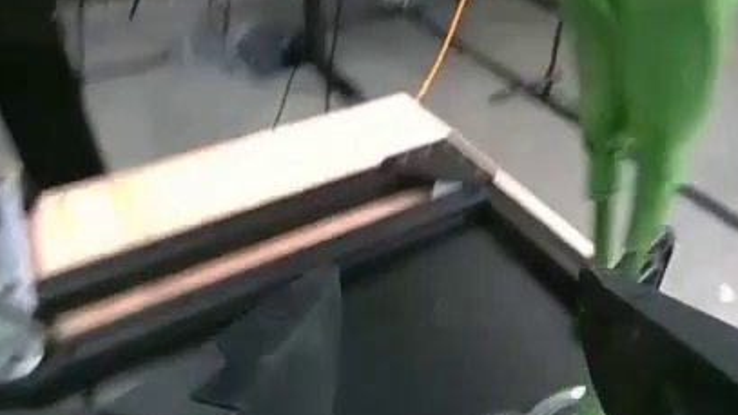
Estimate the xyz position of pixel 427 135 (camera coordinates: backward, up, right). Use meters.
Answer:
(-0.484, 0.060, 0.049)

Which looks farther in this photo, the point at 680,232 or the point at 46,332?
the point at 680,232

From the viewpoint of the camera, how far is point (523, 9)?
302.0 centimetres

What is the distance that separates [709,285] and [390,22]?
6.319 feet

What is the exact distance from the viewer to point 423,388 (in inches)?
12.34

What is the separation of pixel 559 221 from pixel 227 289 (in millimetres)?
221

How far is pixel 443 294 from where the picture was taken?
0.364m

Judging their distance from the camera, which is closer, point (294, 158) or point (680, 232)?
point (294, 158)

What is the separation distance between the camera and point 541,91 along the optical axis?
2325mm

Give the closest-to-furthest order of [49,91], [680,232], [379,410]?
[379,410] < [49,91] < [680,232]

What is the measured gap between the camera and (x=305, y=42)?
2.475 m

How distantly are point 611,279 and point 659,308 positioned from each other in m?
0.012

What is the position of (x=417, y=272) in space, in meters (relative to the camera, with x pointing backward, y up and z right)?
(-0.377, -0.041, 0.032)

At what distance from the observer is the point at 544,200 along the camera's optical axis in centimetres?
179.9

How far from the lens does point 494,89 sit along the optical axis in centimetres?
235.2

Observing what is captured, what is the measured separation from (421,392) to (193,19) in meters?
2.811

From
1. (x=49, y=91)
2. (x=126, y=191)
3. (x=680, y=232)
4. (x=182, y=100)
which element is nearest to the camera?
(x=126, y=191)

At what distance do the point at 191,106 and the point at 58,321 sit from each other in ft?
6.396

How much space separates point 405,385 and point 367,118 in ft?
0.859

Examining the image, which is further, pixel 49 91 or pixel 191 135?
pixel 191 135

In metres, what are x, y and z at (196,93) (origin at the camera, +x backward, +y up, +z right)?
(-2.261, 0.431, -0.643)

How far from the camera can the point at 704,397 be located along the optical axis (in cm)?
6.6

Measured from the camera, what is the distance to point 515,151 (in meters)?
2.009
